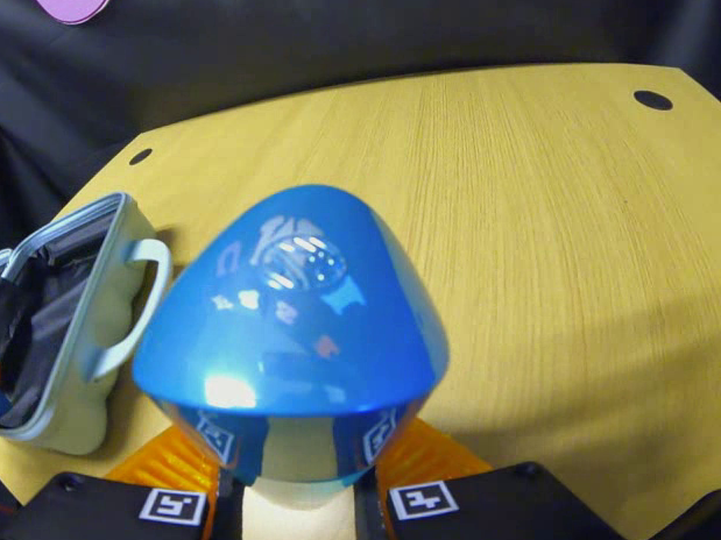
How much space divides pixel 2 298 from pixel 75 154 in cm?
76.2

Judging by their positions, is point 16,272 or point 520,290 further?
point 16,272

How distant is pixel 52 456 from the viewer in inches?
8.49

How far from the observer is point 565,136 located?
1.145ft

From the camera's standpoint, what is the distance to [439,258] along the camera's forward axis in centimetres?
29.4

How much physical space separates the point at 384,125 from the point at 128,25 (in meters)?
0.551

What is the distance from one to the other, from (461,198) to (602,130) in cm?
21.8

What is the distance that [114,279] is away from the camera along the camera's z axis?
284 millimetres

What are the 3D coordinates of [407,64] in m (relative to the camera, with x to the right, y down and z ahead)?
(0.090, -0.366, 0.516)

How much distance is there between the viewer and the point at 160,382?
0.196 ft

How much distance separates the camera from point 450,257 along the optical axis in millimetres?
292

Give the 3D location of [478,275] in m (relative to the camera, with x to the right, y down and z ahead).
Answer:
(0.089, 0.006, 0.274)

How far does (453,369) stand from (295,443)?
188mm

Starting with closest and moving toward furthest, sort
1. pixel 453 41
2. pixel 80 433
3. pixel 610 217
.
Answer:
pixel 80 433 → pixel 610 217 → pixel 453 41

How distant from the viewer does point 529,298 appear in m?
0.249

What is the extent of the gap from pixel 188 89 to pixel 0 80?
0.686 m

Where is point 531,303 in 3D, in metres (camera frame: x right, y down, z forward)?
(0.122, 0.029, 0.246)

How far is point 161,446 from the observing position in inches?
3.52

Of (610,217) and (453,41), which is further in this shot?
(453,41)

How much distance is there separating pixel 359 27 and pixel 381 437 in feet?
1.985

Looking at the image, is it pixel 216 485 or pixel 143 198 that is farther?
pixel 143 198

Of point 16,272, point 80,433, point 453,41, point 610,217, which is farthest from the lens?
point 453,41

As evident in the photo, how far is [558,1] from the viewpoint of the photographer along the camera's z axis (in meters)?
0.363
